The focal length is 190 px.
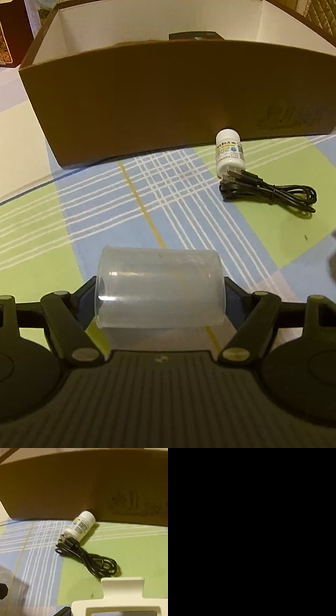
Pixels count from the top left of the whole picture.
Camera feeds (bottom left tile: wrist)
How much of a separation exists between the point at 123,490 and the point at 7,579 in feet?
0.60

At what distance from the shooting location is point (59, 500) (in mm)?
290

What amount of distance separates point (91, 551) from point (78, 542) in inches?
0.89

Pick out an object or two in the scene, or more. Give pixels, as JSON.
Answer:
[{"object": "white clip", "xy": [123, 612]}]

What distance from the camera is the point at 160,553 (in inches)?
9.00

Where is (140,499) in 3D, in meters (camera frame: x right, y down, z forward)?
(0.072, -0.045, 0.240)

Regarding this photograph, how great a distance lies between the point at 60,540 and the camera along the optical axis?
0.861 ft

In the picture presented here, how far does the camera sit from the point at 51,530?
1.027 ft

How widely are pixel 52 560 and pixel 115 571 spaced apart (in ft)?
0.31

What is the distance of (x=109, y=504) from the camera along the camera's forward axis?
0.868 feet

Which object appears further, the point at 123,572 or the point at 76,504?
the point at 76,504

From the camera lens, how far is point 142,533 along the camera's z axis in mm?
260

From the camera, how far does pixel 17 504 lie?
32.8cm

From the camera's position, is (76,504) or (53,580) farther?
(76,504)

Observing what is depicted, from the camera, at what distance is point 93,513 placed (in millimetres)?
288

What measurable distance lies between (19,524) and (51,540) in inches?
3.89

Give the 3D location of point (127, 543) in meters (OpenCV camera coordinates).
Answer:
(0.059, 0.015, 0.254)

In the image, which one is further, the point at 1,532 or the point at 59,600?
the point at 1,532
